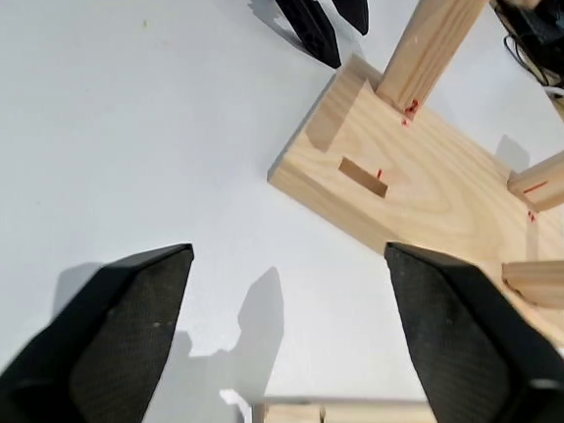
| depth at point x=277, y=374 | 0.145 m |
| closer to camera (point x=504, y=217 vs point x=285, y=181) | Point x=285, y=181 |
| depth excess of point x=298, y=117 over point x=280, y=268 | 0.059 m |
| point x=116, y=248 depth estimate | 0.147 m |
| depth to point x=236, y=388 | 0.137 m |
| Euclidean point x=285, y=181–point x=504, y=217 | 0.172 m |
